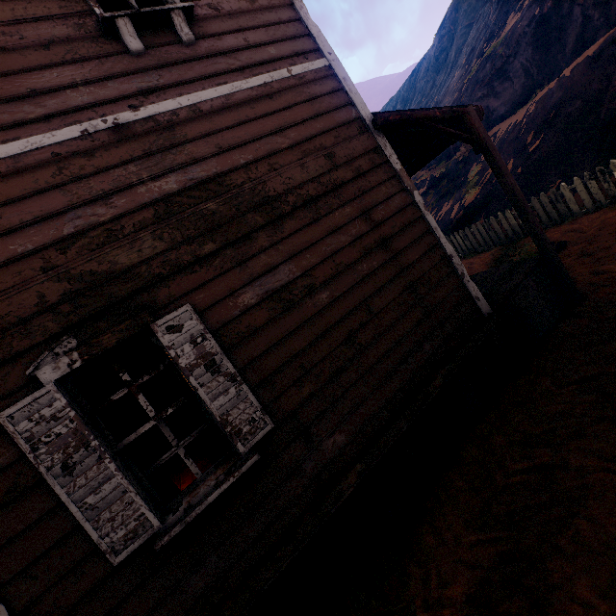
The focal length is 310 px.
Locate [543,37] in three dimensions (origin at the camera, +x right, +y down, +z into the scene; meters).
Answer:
(11.86, -13.66, 15.52)

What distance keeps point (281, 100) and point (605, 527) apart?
4.95m

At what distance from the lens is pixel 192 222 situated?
2.93 metres

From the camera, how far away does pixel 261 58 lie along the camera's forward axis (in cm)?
357

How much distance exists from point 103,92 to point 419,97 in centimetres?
4915

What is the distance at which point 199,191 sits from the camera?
304 centimetres

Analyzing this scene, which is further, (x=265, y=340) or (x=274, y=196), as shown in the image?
(x=274, y=196)

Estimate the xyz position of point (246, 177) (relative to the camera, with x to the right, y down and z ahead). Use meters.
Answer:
(-0.65, -1.38, 3.26)

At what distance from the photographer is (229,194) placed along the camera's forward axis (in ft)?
10.3

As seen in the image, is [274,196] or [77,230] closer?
[77,230]

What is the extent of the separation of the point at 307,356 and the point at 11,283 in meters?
2.49

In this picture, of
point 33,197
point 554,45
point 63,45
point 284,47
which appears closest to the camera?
point 33,197

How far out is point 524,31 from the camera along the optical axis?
16500 millimetres

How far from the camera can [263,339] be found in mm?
3018

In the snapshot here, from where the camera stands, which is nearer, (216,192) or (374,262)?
(216,192)

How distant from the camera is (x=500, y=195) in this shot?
12219mm

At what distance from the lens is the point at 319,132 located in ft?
12.2

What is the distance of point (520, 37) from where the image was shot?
16750 millimetres

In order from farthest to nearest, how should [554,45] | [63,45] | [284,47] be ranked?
[554,45] > [284,47] > [63,45]

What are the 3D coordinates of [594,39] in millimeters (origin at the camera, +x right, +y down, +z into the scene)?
(11868, -11110, 12766)

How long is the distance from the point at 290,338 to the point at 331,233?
1.32 meters

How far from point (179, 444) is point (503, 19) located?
107 feet

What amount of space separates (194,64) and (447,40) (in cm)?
4977
